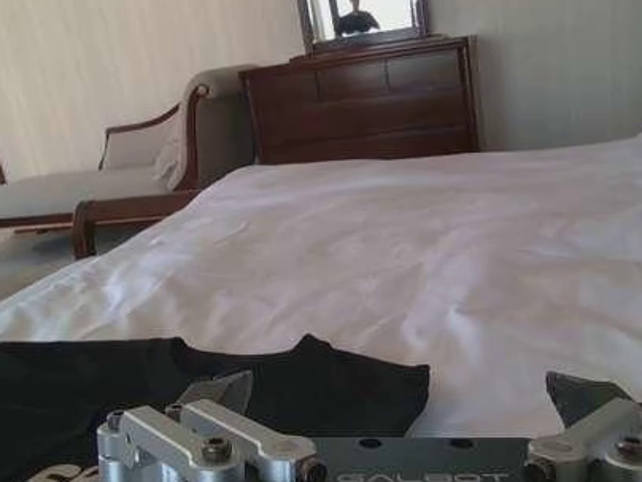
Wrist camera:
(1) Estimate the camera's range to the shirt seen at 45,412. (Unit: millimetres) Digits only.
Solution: 599
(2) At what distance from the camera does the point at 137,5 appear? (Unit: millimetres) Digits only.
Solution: 3820
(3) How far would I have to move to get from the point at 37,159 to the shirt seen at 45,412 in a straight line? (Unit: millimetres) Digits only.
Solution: 4220
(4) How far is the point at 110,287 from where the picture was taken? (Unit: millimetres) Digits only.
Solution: 988
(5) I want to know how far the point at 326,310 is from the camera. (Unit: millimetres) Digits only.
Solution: 744
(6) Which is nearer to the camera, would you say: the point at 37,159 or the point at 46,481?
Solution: point at 46,481
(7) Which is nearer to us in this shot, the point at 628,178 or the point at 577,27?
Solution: point at 628,178
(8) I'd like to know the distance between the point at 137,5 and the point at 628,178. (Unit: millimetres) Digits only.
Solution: 3471
